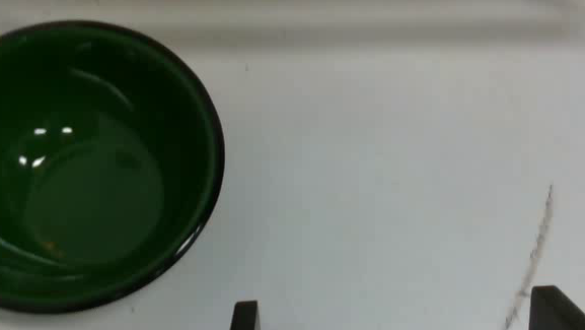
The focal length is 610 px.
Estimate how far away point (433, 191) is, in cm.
35.3
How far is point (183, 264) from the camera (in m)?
0.33
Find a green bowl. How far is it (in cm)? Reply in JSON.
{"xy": [81, 166], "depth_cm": 33.5}
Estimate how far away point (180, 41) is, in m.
0.37
